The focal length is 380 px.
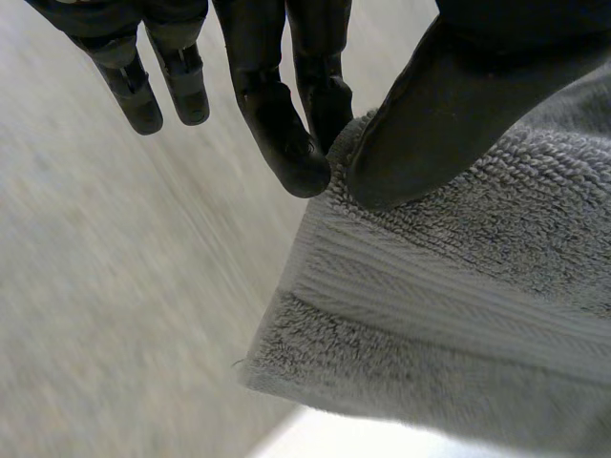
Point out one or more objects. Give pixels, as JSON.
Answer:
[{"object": "towel", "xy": [449, 287]}]

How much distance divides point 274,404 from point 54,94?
539 millimetres

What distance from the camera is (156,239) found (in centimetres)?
53.2

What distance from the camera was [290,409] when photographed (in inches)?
21.68

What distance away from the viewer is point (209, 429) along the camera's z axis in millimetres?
504

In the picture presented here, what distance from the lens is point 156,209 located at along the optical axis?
540 millimetres

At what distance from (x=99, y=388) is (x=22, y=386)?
82 millimetres

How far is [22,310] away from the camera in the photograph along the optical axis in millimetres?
453

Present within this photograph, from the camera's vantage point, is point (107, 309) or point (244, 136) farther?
point (244, 136)

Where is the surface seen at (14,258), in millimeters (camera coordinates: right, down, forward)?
(-362, 32, 461)

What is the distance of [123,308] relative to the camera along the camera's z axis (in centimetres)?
49.6

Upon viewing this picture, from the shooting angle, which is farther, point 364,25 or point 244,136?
point 364,25

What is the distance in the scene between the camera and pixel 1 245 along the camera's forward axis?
1.504 feet

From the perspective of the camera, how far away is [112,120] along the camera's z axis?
0.543 meters

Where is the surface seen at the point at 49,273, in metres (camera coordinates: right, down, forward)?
(-0.327, 0.052, 0.472)

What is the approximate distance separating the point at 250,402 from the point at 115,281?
0.252 m

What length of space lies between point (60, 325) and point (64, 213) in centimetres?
14.6

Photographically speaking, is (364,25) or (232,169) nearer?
(232,169)
